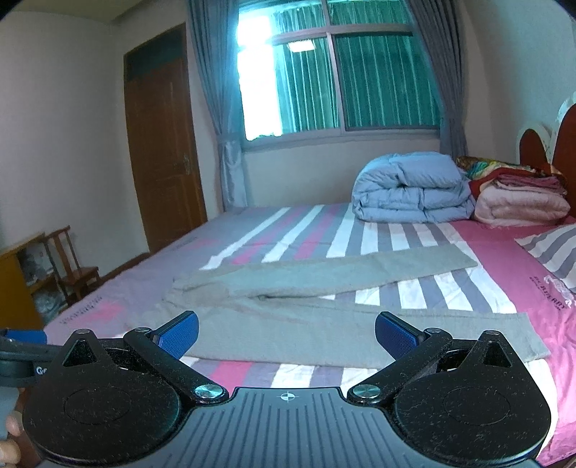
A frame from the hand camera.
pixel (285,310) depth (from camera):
1.8 feet
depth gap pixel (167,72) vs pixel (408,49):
1.2 feet
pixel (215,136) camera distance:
6.2 feet
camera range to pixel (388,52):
5.0 feet
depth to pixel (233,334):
1.6 feet
